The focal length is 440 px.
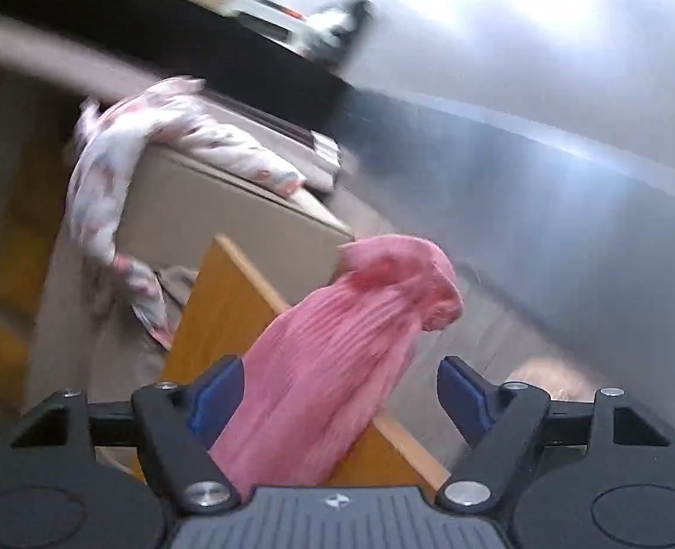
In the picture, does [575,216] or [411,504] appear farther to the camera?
[575,216]

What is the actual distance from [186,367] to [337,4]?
1703mm

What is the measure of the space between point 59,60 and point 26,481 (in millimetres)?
1169

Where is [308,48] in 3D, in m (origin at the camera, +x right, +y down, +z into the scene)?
(-0.106, -0.835, 1.481)

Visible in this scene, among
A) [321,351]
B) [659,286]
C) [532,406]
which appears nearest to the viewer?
[532,406]

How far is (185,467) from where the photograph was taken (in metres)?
0.064

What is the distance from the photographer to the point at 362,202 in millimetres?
1111

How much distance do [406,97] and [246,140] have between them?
1.607ft

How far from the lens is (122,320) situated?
1.124 meters

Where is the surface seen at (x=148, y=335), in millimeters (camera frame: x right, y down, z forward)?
(-424, 139, 921)

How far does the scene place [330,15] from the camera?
156.2cm

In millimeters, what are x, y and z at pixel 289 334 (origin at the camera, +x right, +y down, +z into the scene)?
(-18, 22, 162)

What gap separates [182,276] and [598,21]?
3.312 ft

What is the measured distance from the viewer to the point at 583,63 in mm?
691

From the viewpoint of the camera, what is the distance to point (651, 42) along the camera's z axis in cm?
55.7

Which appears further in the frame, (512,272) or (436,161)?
(436,161)

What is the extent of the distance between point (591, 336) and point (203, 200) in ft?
2.379

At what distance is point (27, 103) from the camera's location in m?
1.210

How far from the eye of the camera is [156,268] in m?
0.837

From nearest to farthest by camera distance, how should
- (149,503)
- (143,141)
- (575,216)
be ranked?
(149,503), (575,216), (143,141)

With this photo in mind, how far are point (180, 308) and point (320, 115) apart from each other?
0.795 metres

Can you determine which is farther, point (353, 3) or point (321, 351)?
point (353, 3)

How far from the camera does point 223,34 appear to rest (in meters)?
1.125
